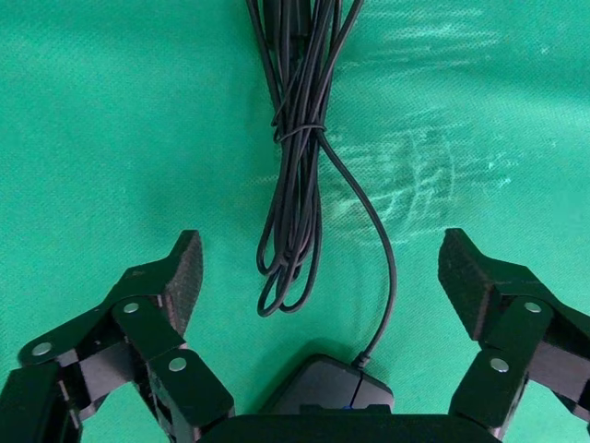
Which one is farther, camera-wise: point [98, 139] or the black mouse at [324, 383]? The black mouse at [324, 383].
